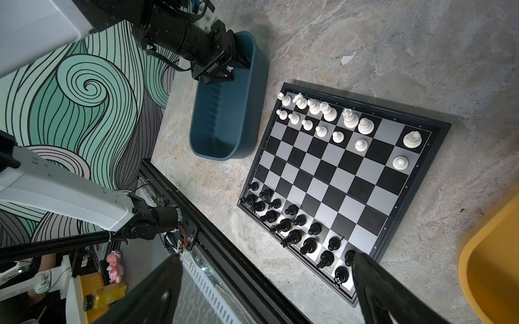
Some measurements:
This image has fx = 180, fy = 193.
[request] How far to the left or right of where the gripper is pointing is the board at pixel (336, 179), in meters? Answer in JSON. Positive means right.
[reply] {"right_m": 0.108}
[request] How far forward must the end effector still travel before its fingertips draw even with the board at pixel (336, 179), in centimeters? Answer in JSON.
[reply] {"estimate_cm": 17.0}
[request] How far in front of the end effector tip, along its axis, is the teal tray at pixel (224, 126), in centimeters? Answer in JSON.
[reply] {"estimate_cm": 38.0}
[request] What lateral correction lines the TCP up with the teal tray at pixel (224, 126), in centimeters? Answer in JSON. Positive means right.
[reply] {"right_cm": -10.0}
